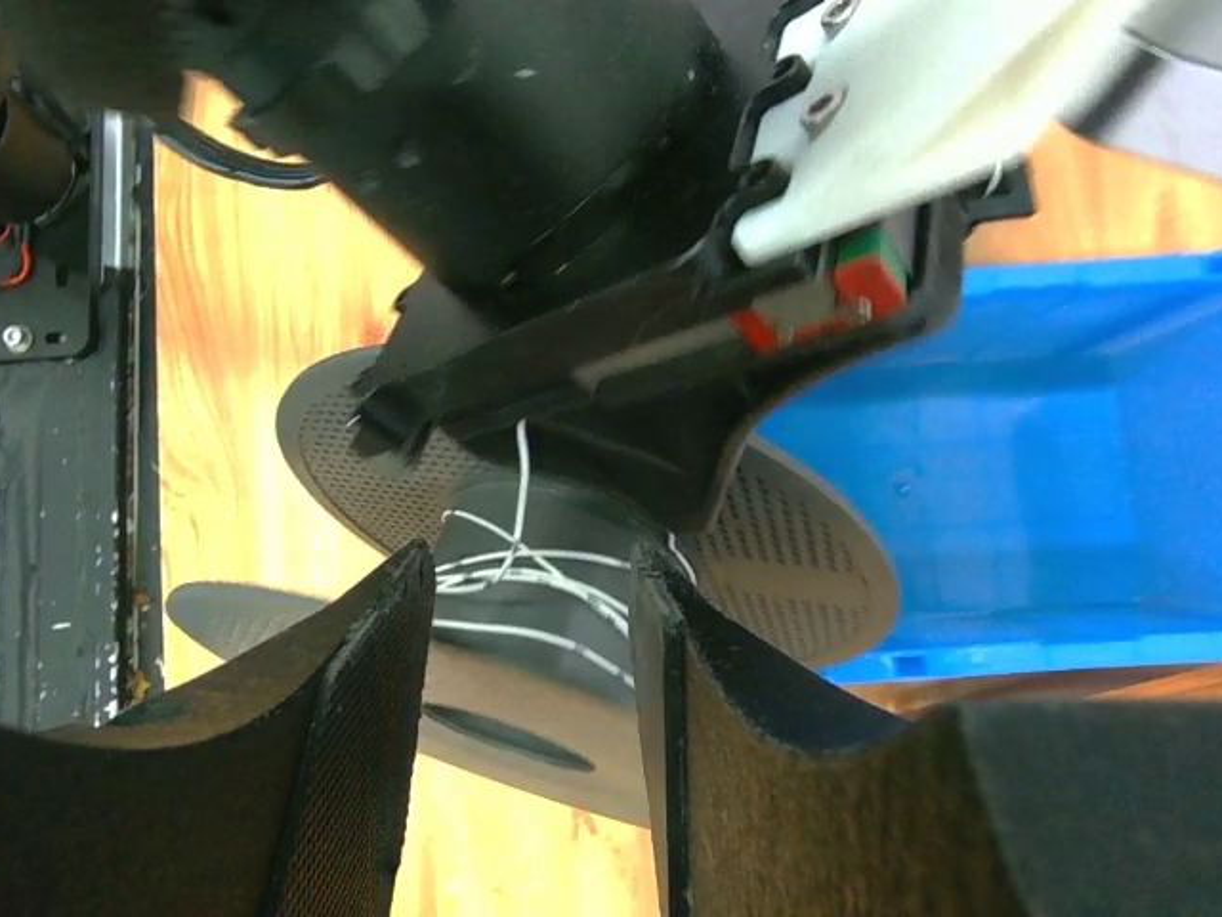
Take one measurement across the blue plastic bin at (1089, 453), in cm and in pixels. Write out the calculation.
Physical span: about 15.0 cm
Edges: (1057, 265), (1081, 668)
Span in the image = sqrt((1081 - 1057)^2 + (668 - 265)^2) = 404 px
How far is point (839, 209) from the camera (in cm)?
8.6
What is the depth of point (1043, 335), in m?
0.38
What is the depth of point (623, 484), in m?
0.19
